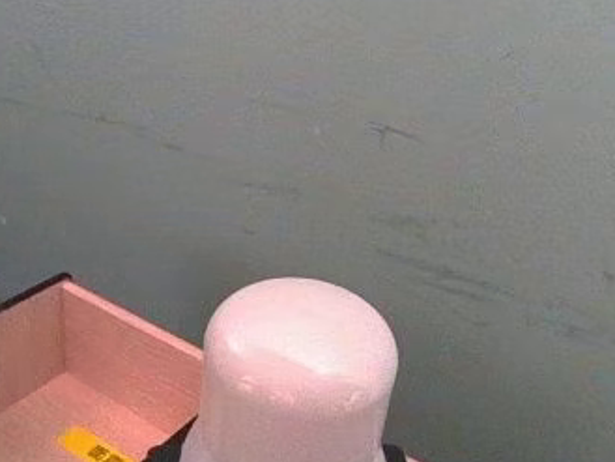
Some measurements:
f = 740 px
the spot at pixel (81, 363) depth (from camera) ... 36.0 cm
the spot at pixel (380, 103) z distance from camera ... 33.2 cm
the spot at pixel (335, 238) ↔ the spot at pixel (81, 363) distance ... 14.2 cm
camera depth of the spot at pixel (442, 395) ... 37.5 cm
